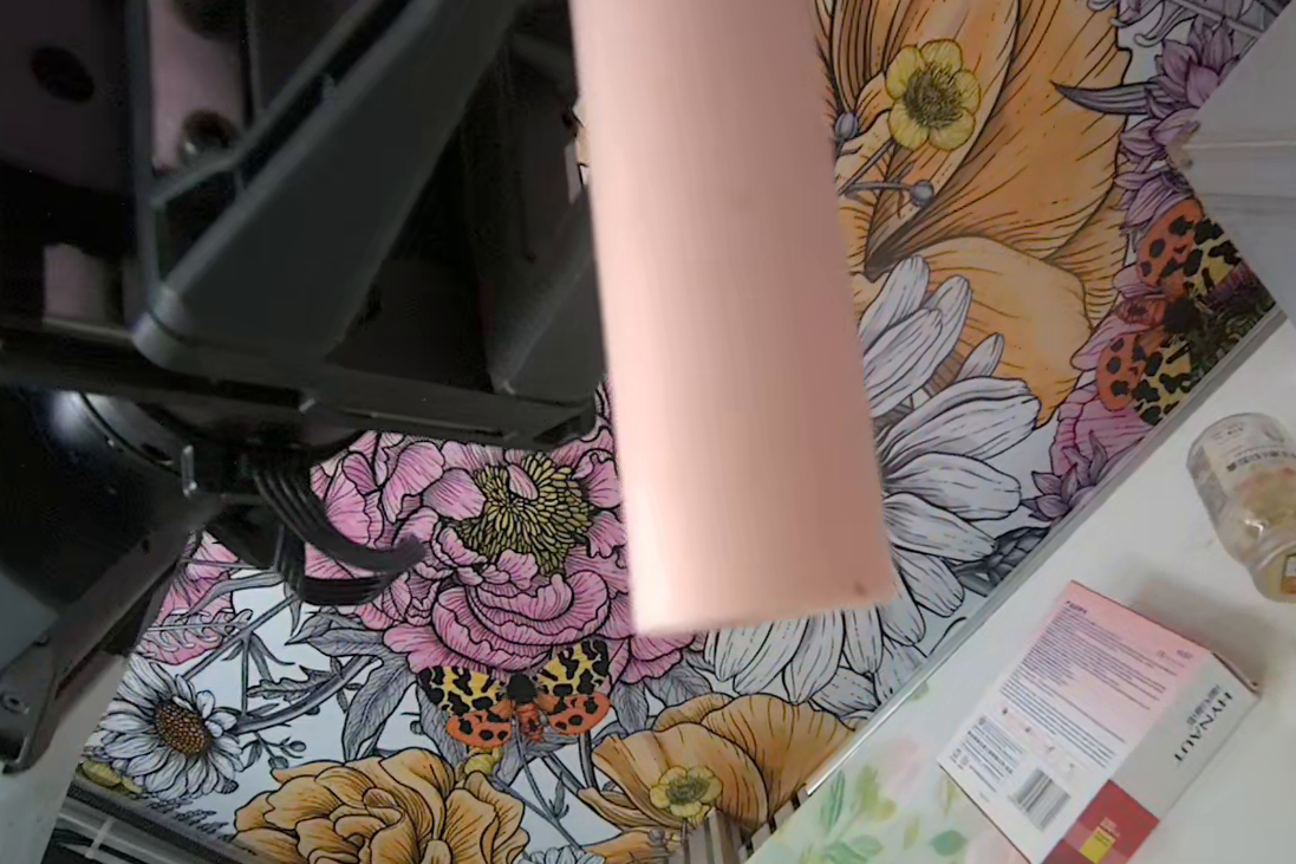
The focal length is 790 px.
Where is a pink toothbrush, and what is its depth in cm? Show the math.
Pixel: (718, 235)
Endpoints: (595, 227), (836, 205)
Size in the image = √((836 − 595)² + (227 − 205)²) = 242 px
Physical size ≈ 2.3 cm
Distance = focal length × physical size / size in the image = 790 × 2.3 / 242 = 7.5 cm
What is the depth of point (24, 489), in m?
0.189
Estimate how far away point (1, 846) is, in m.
0.240
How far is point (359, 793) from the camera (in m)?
0.669
